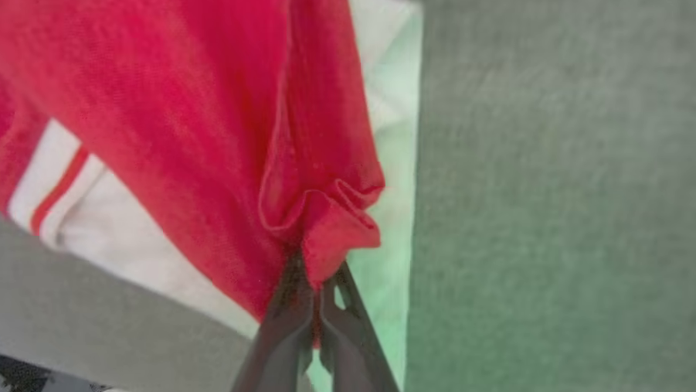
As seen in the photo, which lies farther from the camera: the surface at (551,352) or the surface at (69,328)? surface at (69,328)
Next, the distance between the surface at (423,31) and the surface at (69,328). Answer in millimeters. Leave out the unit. 153
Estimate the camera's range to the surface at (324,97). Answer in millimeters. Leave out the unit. 87
